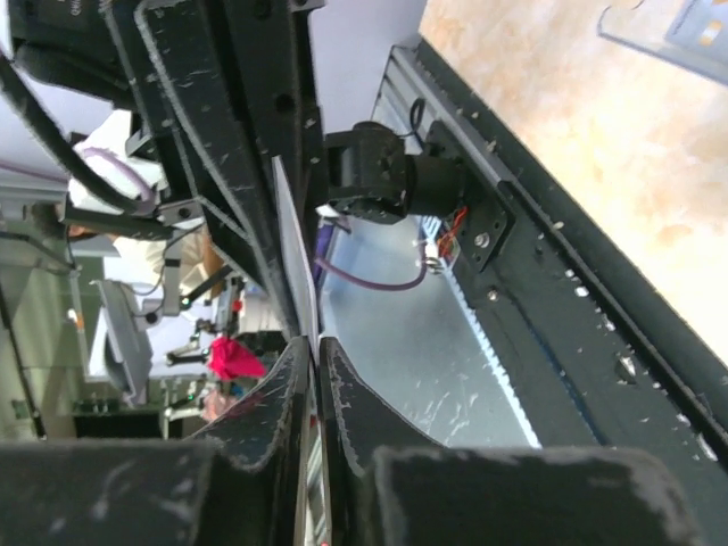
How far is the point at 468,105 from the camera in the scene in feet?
1.799

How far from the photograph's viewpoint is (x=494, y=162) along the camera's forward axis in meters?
0.488

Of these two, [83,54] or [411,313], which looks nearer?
[83,54]

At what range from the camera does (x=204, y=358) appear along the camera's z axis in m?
3.011

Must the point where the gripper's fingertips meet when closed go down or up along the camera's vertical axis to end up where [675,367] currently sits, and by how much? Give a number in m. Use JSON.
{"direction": "down", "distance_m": 0.036}

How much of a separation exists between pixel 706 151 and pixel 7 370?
17.773ft

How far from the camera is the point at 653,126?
12.78 inches

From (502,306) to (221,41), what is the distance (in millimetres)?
353

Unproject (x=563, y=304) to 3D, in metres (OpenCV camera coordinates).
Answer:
(0.153, 0.024, 0.389)

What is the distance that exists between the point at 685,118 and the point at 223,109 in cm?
27.8

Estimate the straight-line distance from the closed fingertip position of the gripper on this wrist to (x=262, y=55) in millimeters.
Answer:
101

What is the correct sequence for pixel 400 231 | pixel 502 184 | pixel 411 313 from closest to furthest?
pixel 502 184 < pixel 411 313 < pixel 400 231

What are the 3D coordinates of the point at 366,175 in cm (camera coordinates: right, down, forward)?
(0.2, -8.9, 45.6)

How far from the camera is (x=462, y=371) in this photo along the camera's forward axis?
512 mm

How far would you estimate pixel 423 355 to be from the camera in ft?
1.942

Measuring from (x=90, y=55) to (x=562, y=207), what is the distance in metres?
0.342

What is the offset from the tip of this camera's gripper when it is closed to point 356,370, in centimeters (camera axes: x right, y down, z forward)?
(0.1, 13.7, 65.7)

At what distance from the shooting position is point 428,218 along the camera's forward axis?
59.0 centimetres

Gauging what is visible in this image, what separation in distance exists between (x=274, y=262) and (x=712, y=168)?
26.2 centimetres

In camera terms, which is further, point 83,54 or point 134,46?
point 83,54

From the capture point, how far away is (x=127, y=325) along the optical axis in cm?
78.8

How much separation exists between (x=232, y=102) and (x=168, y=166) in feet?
0.192

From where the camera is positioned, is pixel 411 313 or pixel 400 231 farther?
pixel 400 231

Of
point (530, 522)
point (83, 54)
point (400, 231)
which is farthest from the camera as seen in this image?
point (400, 231)

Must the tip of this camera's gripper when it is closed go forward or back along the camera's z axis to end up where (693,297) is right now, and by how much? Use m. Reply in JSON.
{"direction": "forward", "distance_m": 0.148}

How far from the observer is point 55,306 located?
14.295 ft

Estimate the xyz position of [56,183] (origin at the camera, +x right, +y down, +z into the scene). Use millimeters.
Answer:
(-474, -138, 723)
